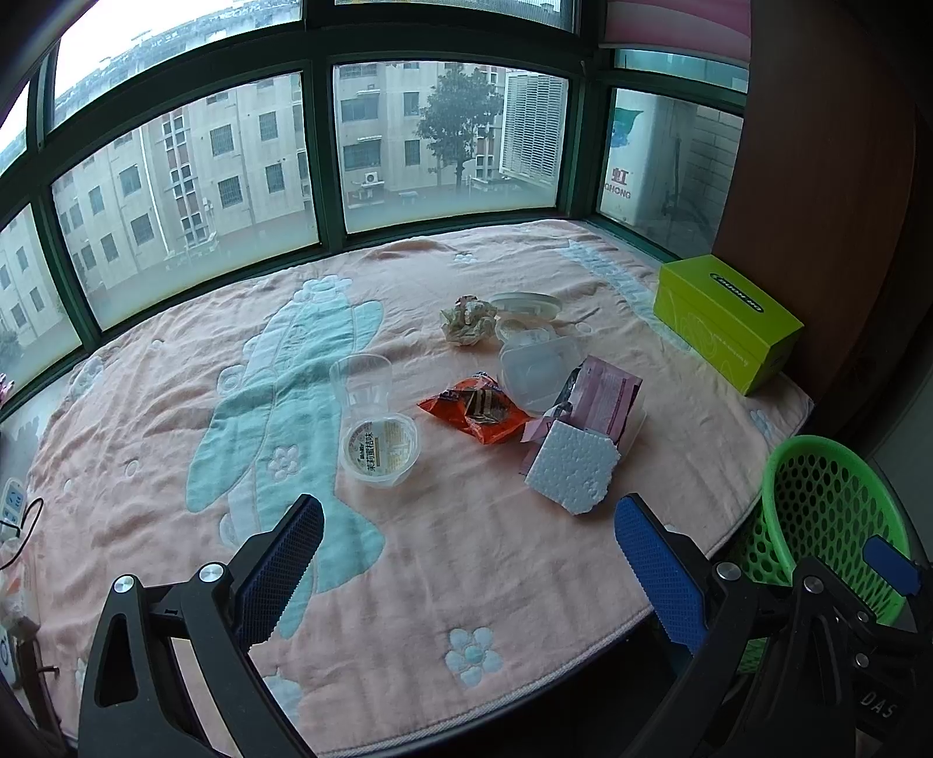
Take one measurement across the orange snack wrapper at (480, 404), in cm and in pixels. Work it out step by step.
Real size ~ 5.5 cm
Edge pixels: (457, 428), (499, 386)
Size in the image = sqrt((499 - 457)**2 + (428 - 386)**2) = 59 px
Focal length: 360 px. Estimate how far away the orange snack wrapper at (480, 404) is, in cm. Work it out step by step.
Depth = focal length * real size / size in the image = 360 * 5.5 / 59 = 33.6 cm
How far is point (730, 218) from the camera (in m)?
0.41
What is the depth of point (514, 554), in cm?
25.0
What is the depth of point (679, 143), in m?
0.77
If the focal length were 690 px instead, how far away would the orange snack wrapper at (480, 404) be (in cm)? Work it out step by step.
Depth = focal length * real size / size in the image = 690 * 5.5 / 59 = 64.3 cm
